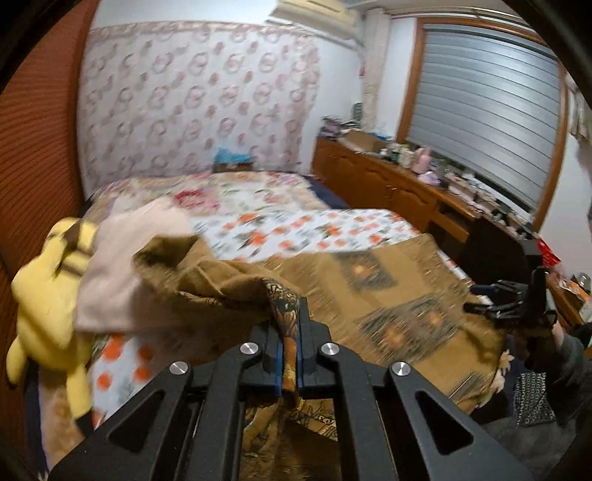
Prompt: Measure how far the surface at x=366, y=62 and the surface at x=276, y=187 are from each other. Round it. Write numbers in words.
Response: One hundred eighty-two centimetres

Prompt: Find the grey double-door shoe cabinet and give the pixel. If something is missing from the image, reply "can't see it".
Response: can't see it

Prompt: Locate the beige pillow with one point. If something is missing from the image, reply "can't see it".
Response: x=122, y=255

